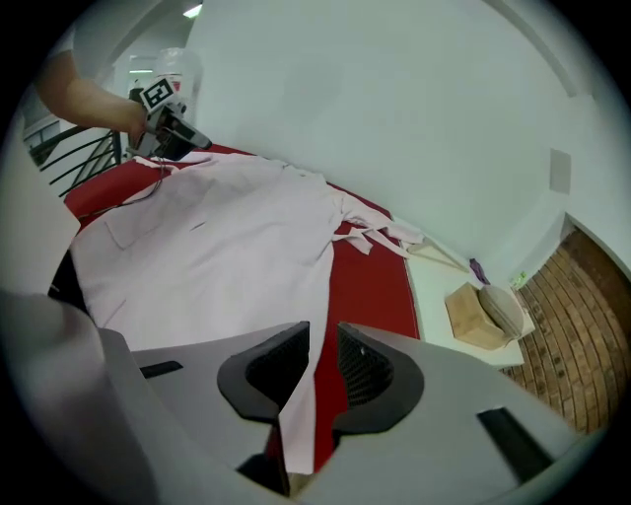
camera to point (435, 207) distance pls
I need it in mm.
590 mm
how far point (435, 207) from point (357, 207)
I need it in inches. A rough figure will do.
17 in
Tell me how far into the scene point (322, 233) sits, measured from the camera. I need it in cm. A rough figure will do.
30 cm
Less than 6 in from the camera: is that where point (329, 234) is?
nope
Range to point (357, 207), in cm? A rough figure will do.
49 cm
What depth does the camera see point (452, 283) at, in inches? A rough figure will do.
15 in
